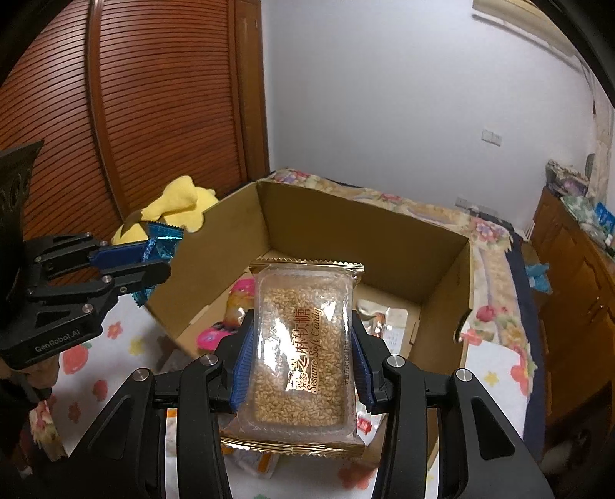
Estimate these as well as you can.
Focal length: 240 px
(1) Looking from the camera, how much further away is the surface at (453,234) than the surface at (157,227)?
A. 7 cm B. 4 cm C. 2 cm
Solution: A.
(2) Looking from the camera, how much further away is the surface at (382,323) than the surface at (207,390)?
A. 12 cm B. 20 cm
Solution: B.
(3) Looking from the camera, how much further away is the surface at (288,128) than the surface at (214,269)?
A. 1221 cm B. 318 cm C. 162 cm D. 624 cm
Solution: C.
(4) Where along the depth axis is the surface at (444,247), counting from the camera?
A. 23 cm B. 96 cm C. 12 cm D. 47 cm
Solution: A.
